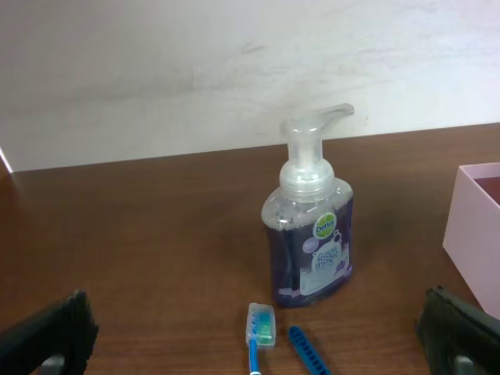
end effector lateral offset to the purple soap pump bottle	Right 3.6cm.
